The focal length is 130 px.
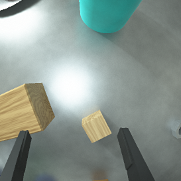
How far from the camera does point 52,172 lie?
0.17 meters

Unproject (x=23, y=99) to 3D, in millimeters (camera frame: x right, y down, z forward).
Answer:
(-63, 9, 108)

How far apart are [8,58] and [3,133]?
0.350 ft

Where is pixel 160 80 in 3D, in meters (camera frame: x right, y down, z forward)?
(0.102, -0.015, 0.168)

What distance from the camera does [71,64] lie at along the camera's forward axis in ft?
0.53

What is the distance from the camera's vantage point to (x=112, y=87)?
0.541 feet

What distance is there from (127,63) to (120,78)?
23 millimetres

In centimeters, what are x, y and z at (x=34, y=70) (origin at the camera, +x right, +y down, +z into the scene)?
(-7.3, -2.7, 15.9)

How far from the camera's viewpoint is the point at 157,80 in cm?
16.7

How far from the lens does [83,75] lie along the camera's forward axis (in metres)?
0.16

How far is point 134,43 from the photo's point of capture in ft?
0.53

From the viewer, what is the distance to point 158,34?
163 mm

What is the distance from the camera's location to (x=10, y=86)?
158mm

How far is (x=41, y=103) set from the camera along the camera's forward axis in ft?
0.43
